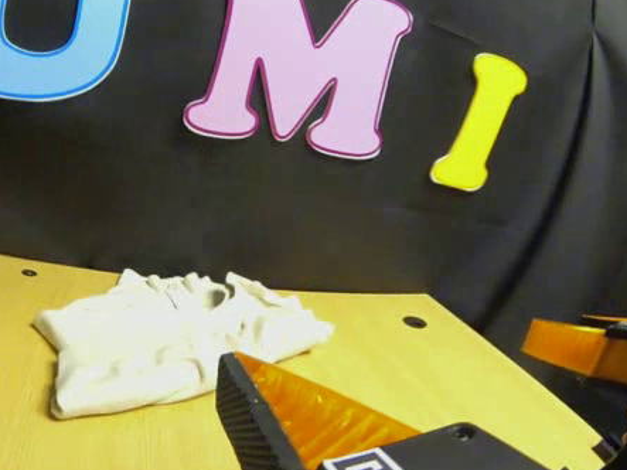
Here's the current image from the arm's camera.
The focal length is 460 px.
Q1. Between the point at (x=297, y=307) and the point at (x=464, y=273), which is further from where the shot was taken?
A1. The point at (x=464, y=273)

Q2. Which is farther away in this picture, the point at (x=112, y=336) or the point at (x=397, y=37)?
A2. The point at (x=397, y=37)

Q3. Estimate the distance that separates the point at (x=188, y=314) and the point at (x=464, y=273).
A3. ~62.4 centimeters

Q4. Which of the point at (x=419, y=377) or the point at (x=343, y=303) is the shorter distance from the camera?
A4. The point at (x=419, y=377)

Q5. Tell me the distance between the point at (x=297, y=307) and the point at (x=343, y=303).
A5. ~12.8 centimeters

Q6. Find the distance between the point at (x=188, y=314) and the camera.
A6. ~68.9 centimeters

